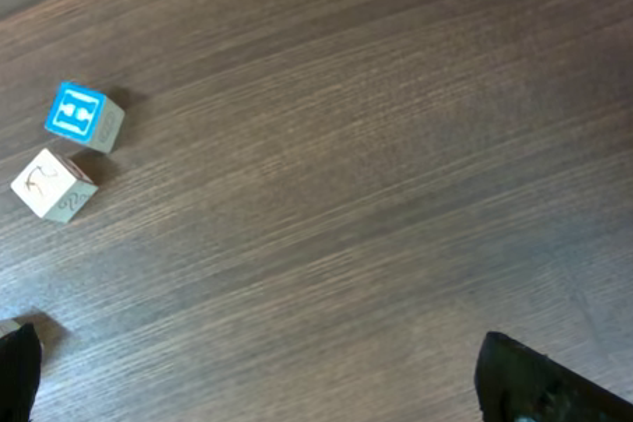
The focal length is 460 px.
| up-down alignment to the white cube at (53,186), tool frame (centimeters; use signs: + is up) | -4 |
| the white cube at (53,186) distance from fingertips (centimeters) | 21 |
